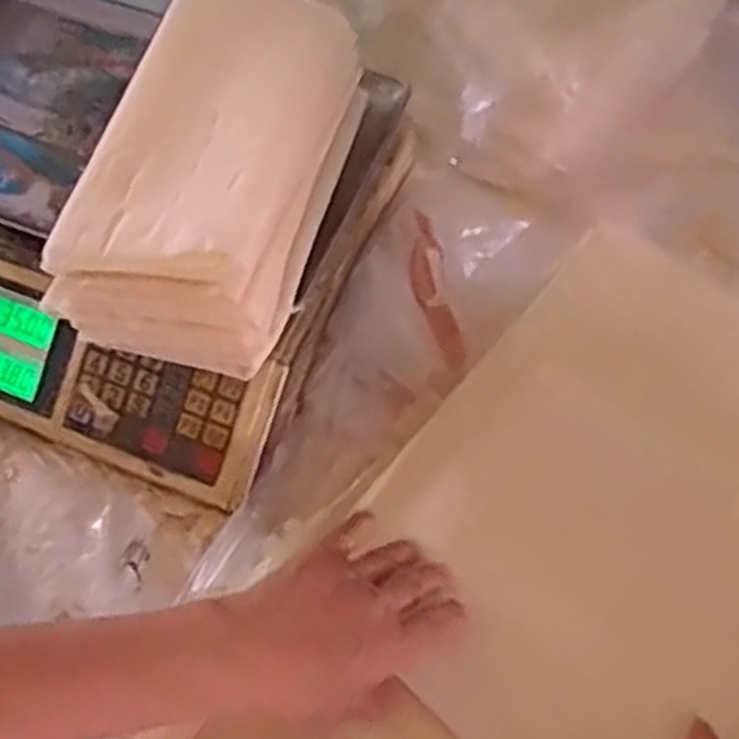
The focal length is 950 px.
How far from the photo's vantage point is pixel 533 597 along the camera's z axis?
576 millimetres

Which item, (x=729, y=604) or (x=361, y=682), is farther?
(x=729, y=604)

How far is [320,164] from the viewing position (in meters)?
0.59

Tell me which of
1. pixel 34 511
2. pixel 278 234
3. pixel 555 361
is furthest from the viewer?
pixel 555 361

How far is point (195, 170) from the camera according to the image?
1.648ft

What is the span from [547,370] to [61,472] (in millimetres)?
325

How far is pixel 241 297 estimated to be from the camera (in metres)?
0.49

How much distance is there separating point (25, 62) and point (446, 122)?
0.34 metres

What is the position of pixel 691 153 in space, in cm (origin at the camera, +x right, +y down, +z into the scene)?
(26.2, -17.6, 79.1)

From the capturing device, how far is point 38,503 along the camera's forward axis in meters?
0.58

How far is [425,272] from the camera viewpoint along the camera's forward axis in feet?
2.31

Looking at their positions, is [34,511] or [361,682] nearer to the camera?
[361,682]

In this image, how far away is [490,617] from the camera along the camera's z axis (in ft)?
1.84

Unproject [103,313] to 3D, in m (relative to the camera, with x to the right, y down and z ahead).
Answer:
(-0.147, -0.031, 0.518)

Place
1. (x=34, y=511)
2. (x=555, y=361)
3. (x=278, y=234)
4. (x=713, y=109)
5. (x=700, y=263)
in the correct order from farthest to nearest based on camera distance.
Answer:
(x=713, y=109)
(x=700, y=263)
(x=555, y=361)
(x=34, y=511)
(x=278, y=234)

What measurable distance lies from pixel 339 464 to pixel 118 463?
141mm

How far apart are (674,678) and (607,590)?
0.06m

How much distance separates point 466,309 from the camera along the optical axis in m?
0.71

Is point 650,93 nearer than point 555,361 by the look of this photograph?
No

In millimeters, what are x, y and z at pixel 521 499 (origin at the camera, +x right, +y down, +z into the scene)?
(93, 80, 603)

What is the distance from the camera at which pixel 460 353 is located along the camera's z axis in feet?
2.26

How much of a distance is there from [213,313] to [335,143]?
17.9 cm

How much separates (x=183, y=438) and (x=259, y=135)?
189mm
